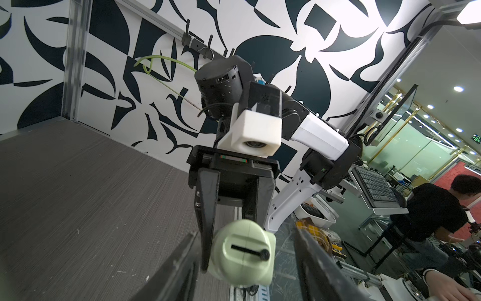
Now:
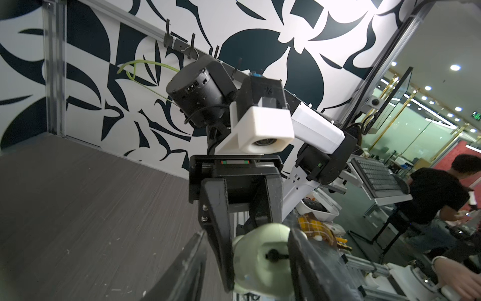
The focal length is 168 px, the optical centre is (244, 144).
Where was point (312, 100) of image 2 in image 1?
[318, 108]
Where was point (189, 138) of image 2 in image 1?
[196, 134]
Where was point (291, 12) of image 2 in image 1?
[305, 23]
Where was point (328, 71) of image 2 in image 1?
[336, 82]
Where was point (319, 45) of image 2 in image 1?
[329, 56]
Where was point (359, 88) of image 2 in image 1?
[364, 101]
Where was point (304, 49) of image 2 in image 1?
[315, 58]
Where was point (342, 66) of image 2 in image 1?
[349, 78]
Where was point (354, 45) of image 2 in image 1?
[362, 59]
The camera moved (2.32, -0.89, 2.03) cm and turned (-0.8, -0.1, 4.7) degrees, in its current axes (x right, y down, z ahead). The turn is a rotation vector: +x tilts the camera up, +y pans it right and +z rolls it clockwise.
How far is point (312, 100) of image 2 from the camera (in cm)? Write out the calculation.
Match in image 1: (318, 108)
Lens distortion: small
Without the rotation = (318, 108) rotated by (0.8, 0.1, -4.7) degrees = (315, 100)
Shift in x = 315 − 312 = 3 px, too small to triangulate
Depth ≈ 67.7 cm
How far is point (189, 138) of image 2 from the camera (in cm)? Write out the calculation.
Match in image 1: (196, 134)
Lens distortion: small
Without the rotation = (196, 134) rotated by (0.8, 0.1, -4.7) degrees = (196, 136)
Shift in x = 196 − 189 = 7 px, too small to triangulate
Depth ≈ 72.0 cm
